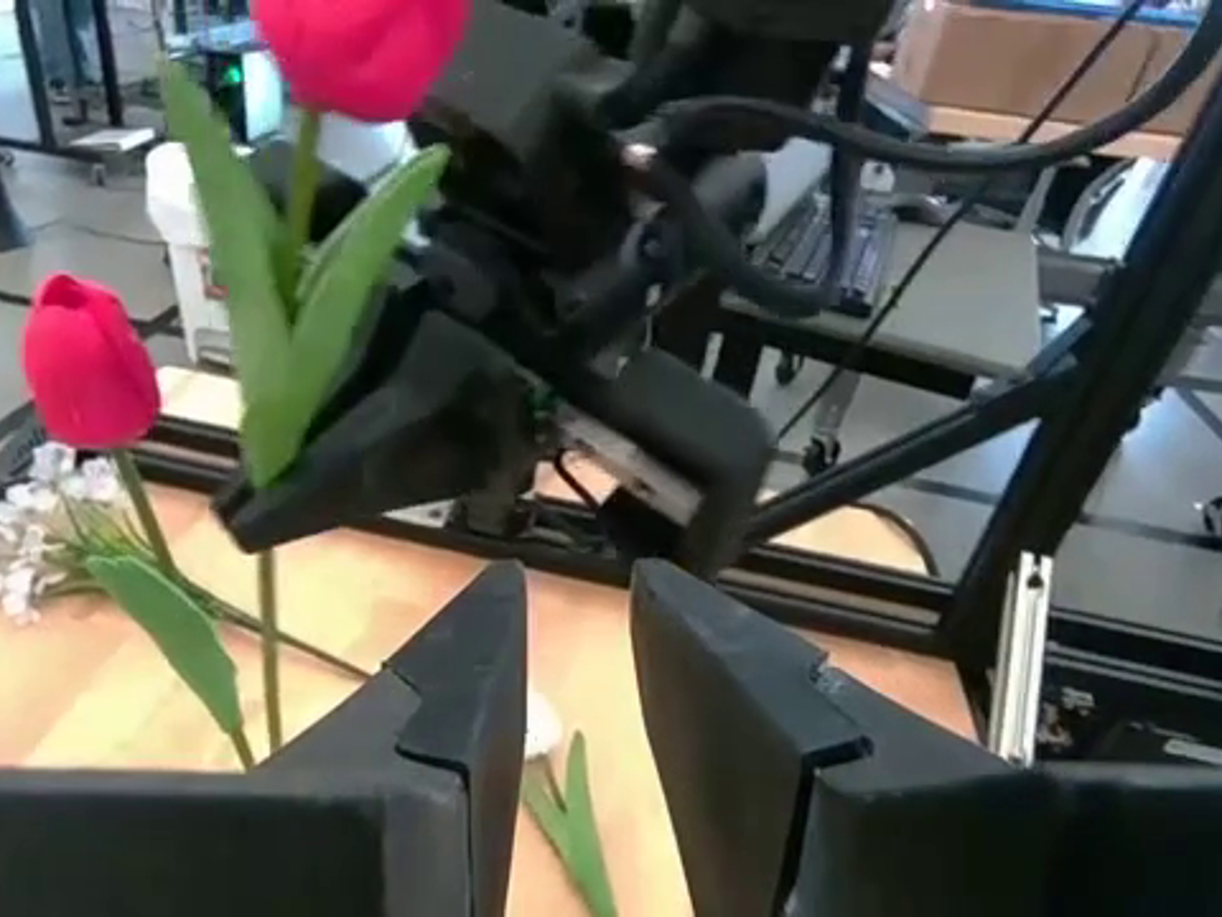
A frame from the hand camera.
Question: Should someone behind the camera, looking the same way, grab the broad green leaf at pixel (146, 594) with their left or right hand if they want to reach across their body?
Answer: right

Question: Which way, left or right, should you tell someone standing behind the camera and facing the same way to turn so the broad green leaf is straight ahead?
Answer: left

